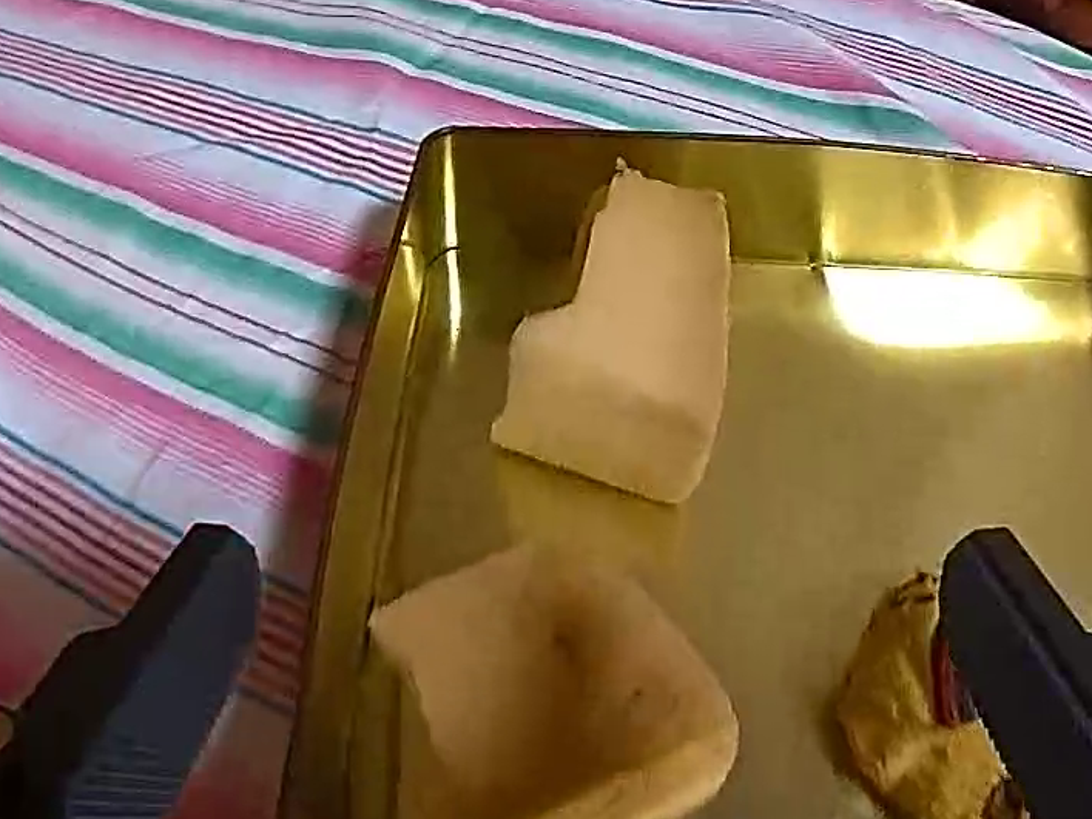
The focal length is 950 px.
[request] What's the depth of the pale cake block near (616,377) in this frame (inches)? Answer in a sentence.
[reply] The range from the camera to the pale cake block near (616,377) is 9.3 in.
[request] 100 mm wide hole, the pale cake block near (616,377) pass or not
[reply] Yes.
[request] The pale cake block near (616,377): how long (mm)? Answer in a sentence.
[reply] In the real world, the longest dimension of the pale cake block near (616,377) is about 86 mm.
